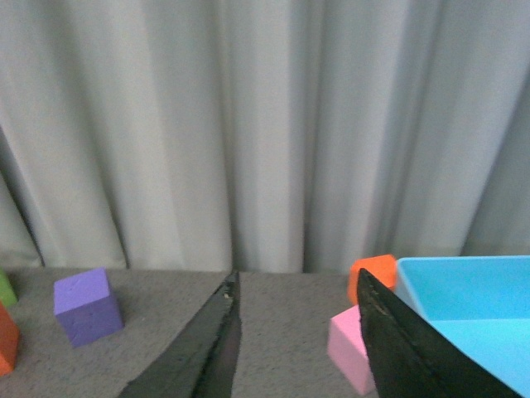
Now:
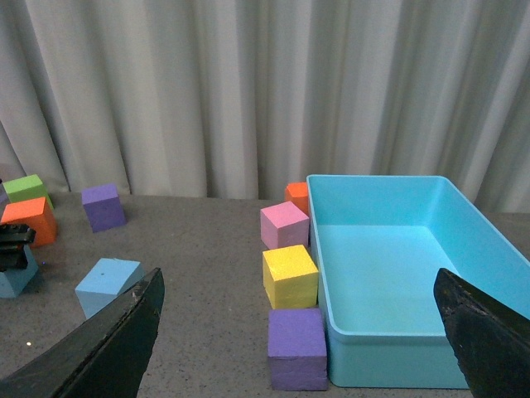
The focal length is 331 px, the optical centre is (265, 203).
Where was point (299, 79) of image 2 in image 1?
[372, 111]
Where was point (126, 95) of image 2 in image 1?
[117, 139]
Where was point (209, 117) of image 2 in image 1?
[235, 163]
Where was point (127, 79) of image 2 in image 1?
[117, 116]
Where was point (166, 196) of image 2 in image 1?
[177, 270]
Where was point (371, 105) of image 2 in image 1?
[475, 146]
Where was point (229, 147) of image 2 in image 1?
[266, 205]
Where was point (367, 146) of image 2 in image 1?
[461, 200]
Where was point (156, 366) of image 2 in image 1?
out of view
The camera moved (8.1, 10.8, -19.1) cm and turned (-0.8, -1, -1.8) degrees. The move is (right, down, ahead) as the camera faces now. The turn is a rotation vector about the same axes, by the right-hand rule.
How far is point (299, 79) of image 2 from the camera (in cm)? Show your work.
In image 1: (372, 111)
Lens distortion: small
With the camera's turn undone = (372, 111) rotated by (0.8, 1, 1.8) degrees = (382, 109)
Shift in x = 382 - 299 = 83 px
Pixels from centre = 382 - 265 = 117 px
Depth = (focal length · move right - pixels from centre · move ahead) / shift = (331 · 8.1 - 117 · (-19.1)) / 83 = (2681.1 - (-2234.7)) / 83 = 4915.8 / 83 = 59.2 cm
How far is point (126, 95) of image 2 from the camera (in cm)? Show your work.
In image 1: (117, 139)
Lens distortion: small
With the camera's turn undone = (117, 139) rotated by (0.8, 1, 1.8) degrees = (126, 130)
Shift in y = 130 - 95 = 35 px
Pixels from centre = 130 - 203 = -73 px
Depth = (focal length · move down - pixels from centre · move ahead) / shift = (331 · 10.8 - (-73) · (-19.1)) / 35 = (3574.8 - 1394.3) / 35 = 2180.5 / 35 = 62.3 cm
